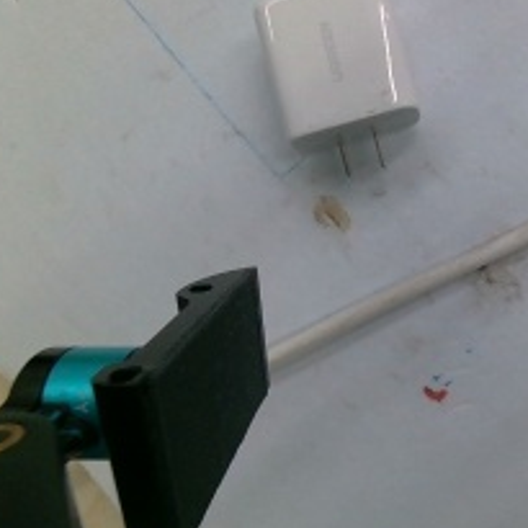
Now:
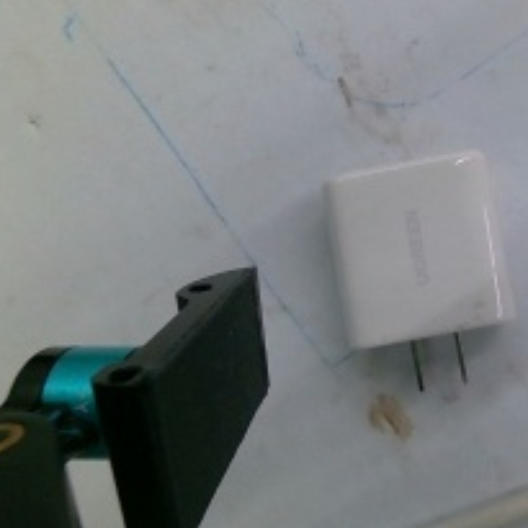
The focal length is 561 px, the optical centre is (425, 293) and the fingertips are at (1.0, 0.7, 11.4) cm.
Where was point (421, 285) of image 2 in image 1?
[337, 82]
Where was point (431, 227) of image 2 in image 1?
[341, 34]
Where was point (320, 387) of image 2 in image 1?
[273, 195]
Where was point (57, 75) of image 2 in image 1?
out of view
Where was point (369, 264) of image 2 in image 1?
[295, 69]
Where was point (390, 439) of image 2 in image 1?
[333, 232]
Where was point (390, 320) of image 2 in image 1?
[314, 112]
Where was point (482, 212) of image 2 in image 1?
[380, 11]
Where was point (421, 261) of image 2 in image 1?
[335, 62]
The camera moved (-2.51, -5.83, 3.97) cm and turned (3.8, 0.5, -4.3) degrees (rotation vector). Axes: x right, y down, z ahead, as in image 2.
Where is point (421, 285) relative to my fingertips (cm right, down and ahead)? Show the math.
In image 1: (337, 82)
Lens distortion: small
Corrected for the turn = (337, 82) rotated by (-3.8, -0.5, 4.3) degrees = (348, 117)
Parallax in y = 117 - 285 = -168 px
Pixels from centre = 117 - 293 = -176 px
Depth = (focal length * move down - pixels from centre * move ahead) / parallax = (561 * (-5.83) - (-176) * 3.97) / (-168) = (-3270.63 - (-698.72)) / (-168) = -2571.91 / (-168) = 15.3 cm
Right of the camera = (x - centre x) * depth / focal length = (421 - 425) * 15.3 / 561 = -0.1 cm
Down from the camera = (y - centre y) * depth / focal length = (285 - 293) * 15.3 / 561 = -0.2 cm
Offset = (right, down, depth) - fingertips = (-0.1, -0.2, 15.3) - (1.0, 0.7, 11.4) = (-1.1, -0.9, 3.9) cm
Would the fingertips close on that exact spot? no
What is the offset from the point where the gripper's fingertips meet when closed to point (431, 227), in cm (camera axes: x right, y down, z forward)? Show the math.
In image 1: (341, 34)
Lens distortion: small
Corrected for the turn = (341, 34) rotated by (-3.8, -0.5, 4.3) degrees = (356, 72)
Parallax in y = 72 - 227 = -155 px
Pixels from centre = 72 - 293 = -221 px
Depth = (focal length * move down - pixels from centre * move ahead) / parallax = (561 * (-5.83) - (-221) * 3.97) / (-155) = (-3270.63 - (-877.37)) / (-155) = -2393.26 / (-155) = 15.4 cm
Right of the camera = (x - centre x) * depth / focal length = (431 - 425) * 15.4 / 561 = 0.2 cm
Down from the camera = (y - centre y) * depth / focal length = (227 - 293) * 15.4 / 561 = -1.8 cm
Offset = (right, down, depth) - fingertips = (0.2, -1.8, 15.4) - (1.0, 0.7, 11.4) = (-0.8, -2.5, 4.0) cm
Would the fingertips close on that exact spot? no
